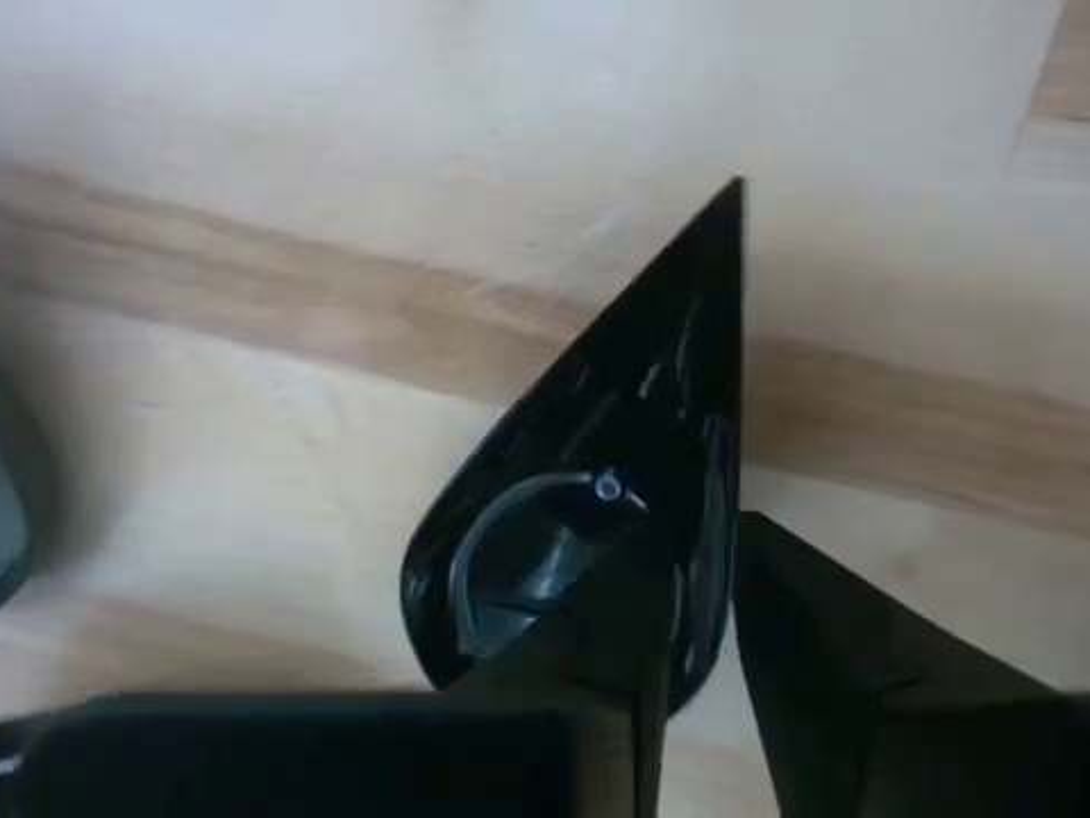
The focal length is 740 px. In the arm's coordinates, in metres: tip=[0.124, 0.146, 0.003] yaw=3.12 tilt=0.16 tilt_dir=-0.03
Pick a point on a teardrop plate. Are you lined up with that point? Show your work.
Teardrop plate: pixel (584, 491)
Spot straight below the gripper: (702, 542)
Error right in the picture ≈ -0.015 m
Error up in the picture ≈ 0.012 m
Picture right, in the arm's axes = (cos(yaw), sin(yaw)) = (cos(3.12), sin(3.12)) = (-1.000, 0.022)
Picture up, in the arm's axes = (-sin(yaw), cos(yaw)) = (-0.022, -1.000)
Move = error right * picture right + error up * picture up = -0.015 * (-1.000, 0.022) + 0.012 * (-0.022, -1.000) = (0.015, -0.012) m
New position = tip + move = (0.124, 0.146) + (0.015, -0.012) = (0.139, 0.134) m
Distance to move = sqrt(0.015^2 + (-0.012)^2) = 0.019 m
Lined up (within 0.02 m)? 0.019 < 0.02, so yes
